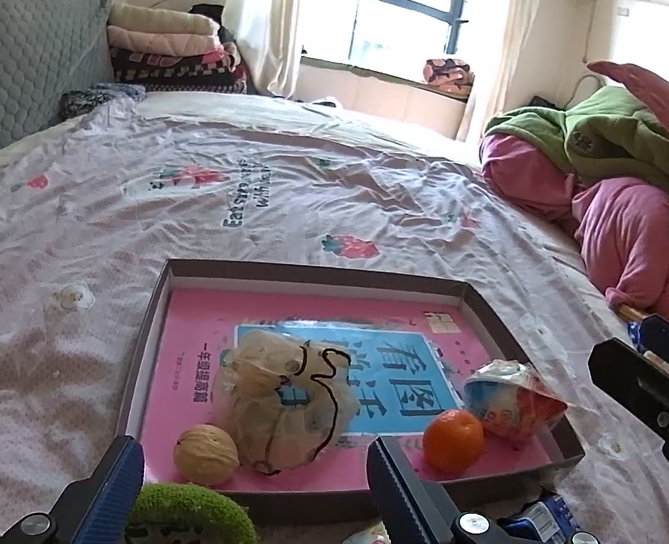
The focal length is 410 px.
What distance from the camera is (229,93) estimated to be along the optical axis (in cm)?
157.8

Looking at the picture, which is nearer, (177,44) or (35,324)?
(35,324)

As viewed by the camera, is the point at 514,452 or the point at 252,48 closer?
the point at 514,452

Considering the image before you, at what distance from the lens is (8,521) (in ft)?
0.405

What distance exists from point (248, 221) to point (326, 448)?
332 mm

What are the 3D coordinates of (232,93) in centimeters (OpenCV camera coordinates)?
(-43.5, -85.4, 173.8)

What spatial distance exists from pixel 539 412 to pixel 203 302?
28.0 cm

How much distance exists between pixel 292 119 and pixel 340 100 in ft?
5.576

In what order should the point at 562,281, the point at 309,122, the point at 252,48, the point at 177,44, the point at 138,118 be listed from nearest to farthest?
the point at 562,281 < the point at 138,118 < the point at 309,122 < the point at 177,44 < the point at 252,48

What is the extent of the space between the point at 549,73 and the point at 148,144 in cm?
326.5

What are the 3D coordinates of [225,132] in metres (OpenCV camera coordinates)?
(-0.229, -0.316, 0.845)

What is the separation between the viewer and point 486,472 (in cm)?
23.5

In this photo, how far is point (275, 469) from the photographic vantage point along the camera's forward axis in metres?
0.200

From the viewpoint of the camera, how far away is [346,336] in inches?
13.23

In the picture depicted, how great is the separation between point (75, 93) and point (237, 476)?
4.393 ft

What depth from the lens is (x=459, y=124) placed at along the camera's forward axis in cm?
295.5

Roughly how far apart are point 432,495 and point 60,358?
0.878 feet

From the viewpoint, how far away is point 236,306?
0.342 meters

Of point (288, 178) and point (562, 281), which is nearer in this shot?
point (562, 281)

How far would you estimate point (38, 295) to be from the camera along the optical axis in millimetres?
279

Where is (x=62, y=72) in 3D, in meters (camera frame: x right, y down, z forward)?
(-0.820, -0.696, 0.980)

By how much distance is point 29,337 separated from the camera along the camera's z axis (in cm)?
24.0

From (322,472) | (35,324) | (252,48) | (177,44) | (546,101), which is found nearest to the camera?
(322,472)
